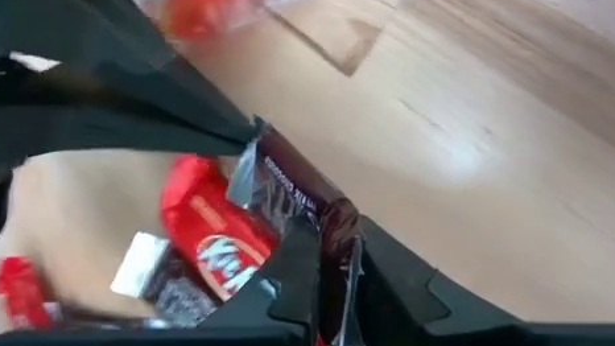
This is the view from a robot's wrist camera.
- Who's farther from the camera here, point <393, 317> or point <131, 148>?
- Point <131, 148>.
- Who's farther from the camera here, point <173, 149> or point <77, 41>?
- Point <173, 149>.
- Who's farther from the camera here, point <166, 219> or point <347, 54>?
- Point <166, 219>.
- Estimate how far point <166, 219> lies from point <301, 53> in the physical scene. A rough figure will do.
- About 8 cm.
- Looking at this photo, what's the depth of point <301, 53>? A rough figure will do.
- About 14 cm.
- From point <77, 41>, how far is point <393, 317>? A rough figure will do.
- About 11 cm.
